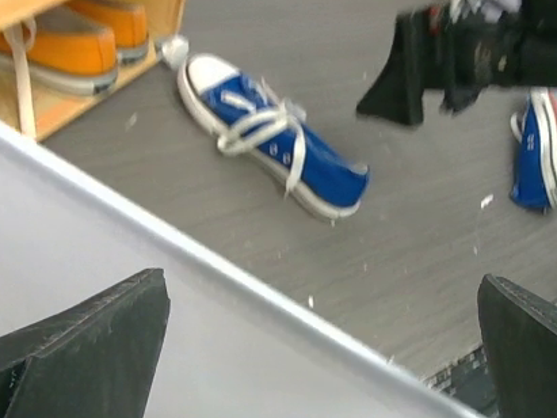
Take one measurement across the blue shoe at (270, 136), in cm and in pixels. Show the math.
Physical size ≈ 24.2 cm
Opposite edges: (177, 76), (361, 196)
Size in the image = √((361 − 177)² + (196 − 76)²) = 220 px
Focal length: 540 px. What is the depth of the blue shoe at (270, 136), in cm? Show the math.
Depth = focal length × physical size / size in the image = 540 × 24.2 / 220 = 59.4 cm
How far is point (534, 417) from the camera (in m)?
0.111
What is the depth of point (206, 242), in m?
0.517
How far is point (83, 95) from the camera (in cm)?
53.2
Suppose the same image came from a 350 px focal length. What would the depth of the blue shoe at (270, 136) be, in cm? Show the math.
Depth = focal length × physical size / size in the image = 350 × 24.2 / 220 = 38.5 cm
